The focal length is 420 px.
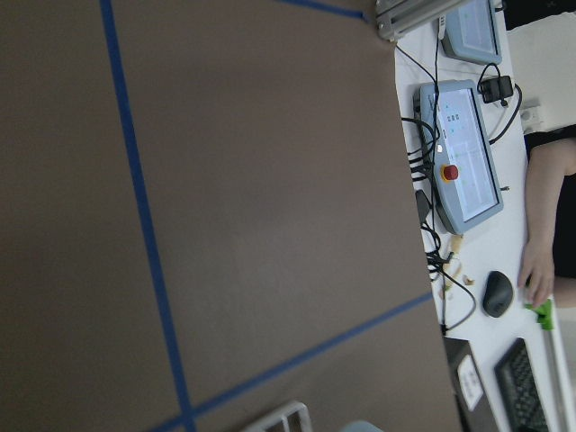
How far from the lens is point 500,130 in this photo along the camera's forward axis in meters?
1.036

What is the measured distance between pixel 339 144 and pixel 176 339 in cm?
30.0

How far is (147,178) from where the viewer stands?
1.205ft

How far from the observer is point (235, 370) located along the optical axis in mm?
403

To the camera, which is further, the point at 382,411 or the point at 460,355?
the point at 460,355

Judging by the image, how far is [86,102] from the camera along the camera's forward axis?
1.122ft

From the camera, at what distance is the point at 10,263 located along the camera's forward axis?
0.982 ft

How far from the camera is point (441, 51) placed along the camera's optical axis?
896 mm

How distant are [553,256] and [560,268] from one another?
3.5 cm

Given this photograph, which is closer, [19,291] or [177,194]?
[19,291]

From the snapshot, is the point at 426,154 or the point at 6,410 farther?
the point at 426,154

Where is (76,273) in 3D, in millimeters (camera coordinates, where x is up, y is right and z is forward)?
(-46, -167, 325)

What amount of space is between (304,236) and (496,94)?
787 mm

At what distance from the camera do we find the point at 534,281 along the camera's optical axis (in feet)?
3.428

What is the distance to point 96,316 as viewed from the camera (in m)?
0.331

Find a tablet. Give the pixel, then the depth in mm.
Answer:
(459, 153), 854 mm

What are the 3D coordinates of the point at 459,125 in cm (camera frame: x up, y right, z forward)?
(18.5, 35.4, 86.5)

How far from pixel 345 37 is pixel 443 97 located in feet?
1.220
